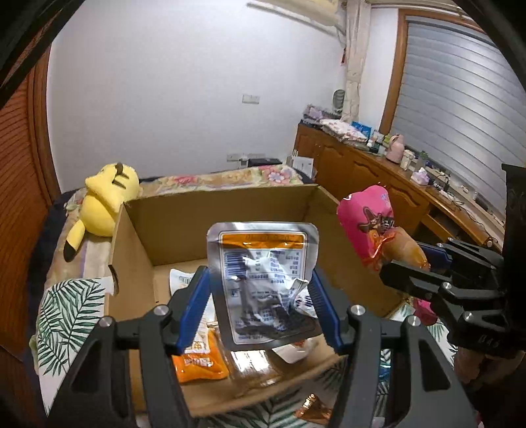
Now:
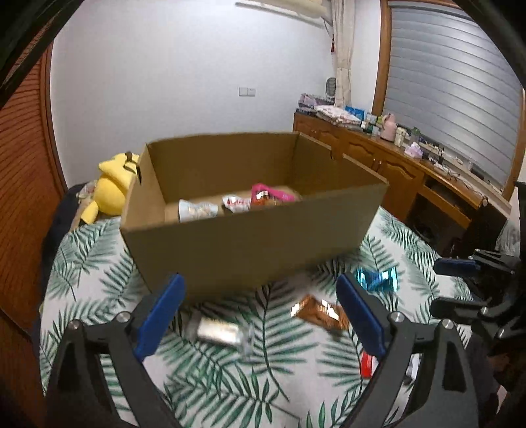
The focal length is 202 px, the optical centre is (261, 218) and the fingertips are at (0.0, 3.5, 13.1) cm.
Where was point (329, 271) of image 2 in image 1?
[336, 369]
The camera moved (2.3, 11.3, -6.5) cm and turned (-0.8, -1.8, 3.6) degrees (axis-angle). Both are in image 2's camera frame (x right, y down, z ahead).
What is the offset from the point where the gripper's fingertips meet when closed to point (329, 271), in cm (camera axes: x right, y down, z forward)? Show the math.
Match in image 1: (336, 369)
Lens distortion: too large to triangulate
Depth by eye ≈ 26.7 cm
Right of the camera ≈ 9.6 cm
Down from the camera ≈ 7.5 cm
Offset = (right, down, depth) - fingertips = (9.6, 7.5, 26.7) - (0.0, 3.5, 13.1) = (9.6, 4.0, 13.6) cm
Would closing now pinch that exact spot? no
